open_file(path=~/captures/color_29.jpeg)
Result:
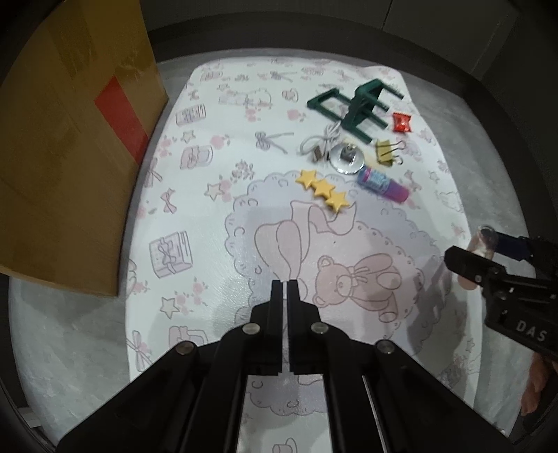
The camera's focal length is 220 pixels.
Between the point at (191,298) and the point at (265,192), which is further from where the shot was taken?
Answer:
the point at (265,192)
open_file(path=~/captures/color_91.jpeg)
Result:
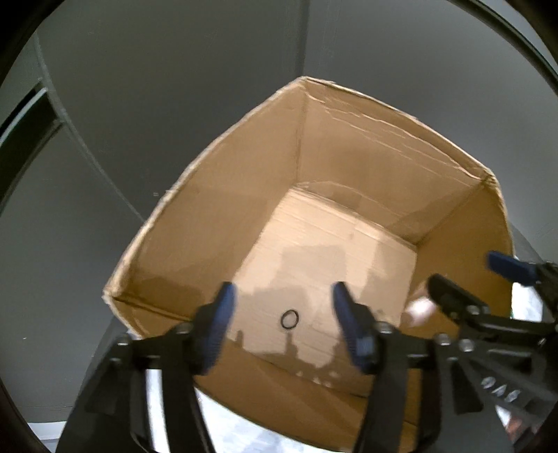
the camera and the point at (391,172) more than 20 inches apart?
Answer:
no
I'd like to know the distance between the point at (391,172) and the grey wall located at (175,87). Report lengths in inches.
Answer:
about 10.1 inches
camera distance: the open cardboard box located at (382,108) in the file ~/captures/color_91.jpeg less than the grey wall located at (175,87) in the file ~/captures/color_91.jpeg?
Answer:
no
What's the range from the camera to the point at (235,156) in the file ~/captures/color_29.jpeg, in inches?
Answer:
about 8.2 inches
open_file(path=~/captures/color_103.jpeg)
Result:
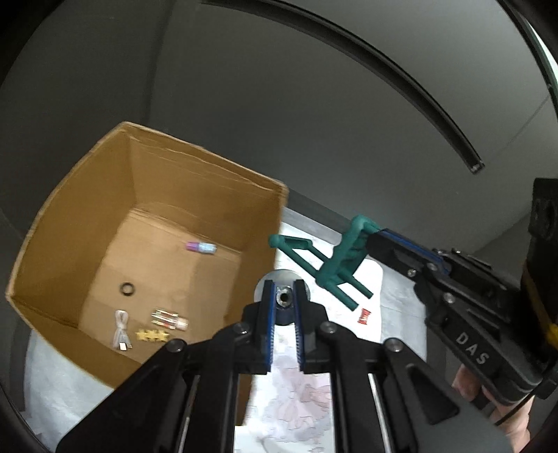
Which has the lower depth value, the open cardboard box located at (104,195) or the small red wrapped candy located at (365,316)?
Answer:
the open cardboard box
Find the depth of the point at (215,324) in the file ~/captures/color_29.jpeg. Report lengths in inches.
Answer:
about 6.2 inches
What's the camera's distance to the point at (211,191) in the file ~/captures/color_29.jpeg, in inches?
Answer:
about 7.7 inches
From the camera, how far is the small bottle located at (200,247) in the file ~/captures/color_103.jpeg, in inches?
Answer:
about 15.1 inches
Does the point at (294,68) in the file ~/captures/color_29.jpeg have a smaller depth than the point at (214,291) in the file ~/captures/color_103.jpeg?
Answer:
yes
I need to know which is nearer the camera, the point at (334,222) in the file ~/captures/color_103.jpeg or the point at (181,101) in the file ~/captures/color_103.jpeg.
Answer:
the point at (181,101) in the file ~/captures/color_103.jpeg
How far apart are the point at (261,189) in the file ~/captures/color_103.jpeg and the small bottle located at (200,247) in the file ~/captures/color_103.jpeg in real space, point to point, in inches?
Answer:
about 6.8 inches
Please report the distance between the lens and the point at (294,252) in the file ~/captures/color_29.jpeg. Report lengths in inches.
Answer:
about 7.0 inches
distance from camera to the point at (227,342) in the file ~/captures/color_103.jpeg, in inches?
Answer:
about 2.7 inches
